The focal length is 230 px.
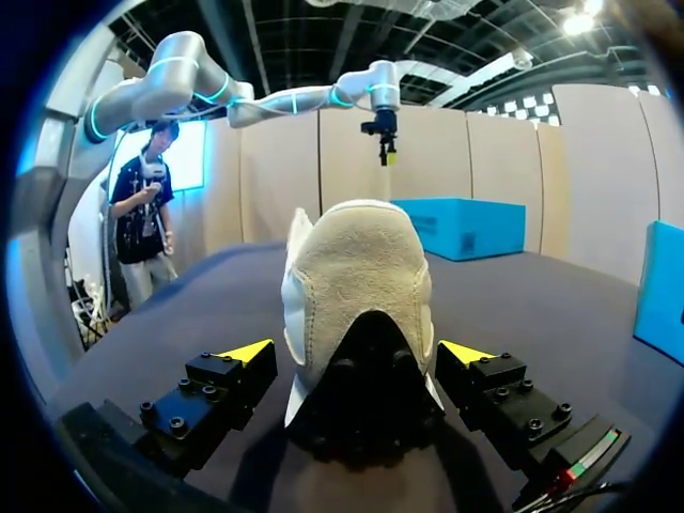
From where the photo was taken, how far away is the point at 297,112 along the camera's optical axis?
0.63 meters

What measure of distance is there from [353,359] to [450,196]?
2107 millimetres

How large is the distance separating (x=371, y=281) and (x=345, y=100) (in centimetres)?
77.0

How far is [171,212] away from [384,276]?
2188mm

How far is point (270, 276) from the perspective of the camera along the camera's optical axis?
41.2 centimetres

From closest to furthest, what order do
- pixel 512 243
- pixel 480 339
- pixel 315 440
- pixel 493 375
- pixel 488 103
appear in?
pixel 493 375
pixel 315 440
pixel 480 339
pixel 512 243
pixel 488 103

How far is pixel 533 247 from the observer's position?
1781 millimetres

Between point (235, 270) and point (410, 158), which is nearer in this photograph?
point (235, 270)

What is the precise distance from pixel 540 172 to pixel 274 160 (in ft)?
8.27

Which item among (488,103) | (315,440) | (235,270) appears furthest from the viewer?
(488,103)

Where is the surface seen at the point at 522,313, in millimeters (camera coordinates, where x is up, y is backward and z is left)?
(-63, -219, -204)

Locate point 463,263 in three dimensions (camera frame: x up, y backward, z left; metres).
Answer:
(-0.001, -0.452, -0.231)

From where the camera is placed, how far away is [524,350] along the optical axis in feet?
0.51

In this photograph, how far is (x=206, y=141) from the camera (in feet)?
4.83

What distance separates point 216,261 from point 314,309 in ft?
2.02

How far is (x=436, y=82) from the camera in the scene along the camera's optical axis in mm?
3882

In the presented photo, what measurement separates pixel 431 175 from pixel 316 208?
3.469 feet

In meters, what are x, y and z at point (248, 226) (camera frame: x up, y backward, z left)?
(0.328, -1.827, 0.967)

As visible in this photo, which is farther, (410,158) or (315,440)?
(410,158)

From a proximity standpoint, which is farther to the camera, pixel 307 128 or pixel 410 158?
pixel 410 158

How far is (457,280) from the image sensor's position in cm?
35.4

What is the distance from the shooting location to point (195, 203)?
1583 mm

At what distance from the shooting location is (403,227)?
79 mm
